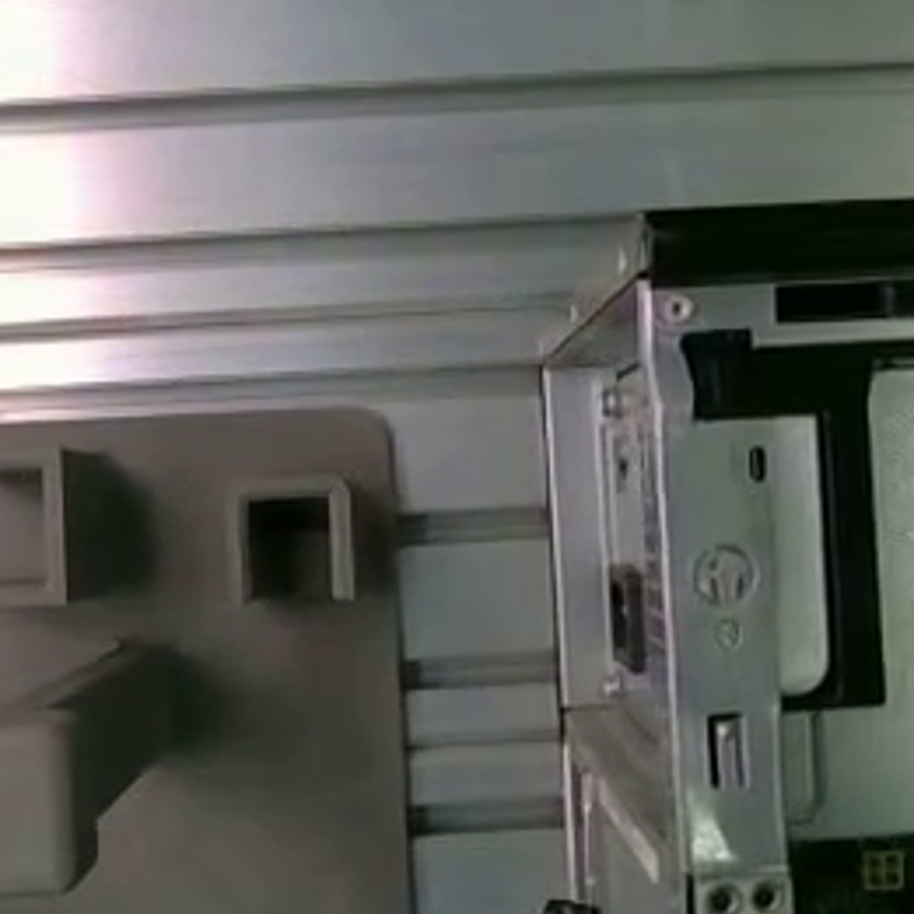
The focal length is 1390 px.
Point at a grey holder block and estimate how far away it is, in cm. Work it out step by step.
Position in the image: (8, 796)
Endpoints: (11, 711), (85, 873)
Span in the image = sqrt((85 - 11)^2 + (873 - 711)^2) = 178 px
True span: about 3.1 cm
Distance = focal length * true span / span in the image = 1390 * 3.1 / 178 = 24.2 cm
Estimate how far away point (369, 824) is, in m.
0.374
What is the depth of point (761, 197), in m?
0.387
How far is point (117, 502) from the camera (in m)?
0.375
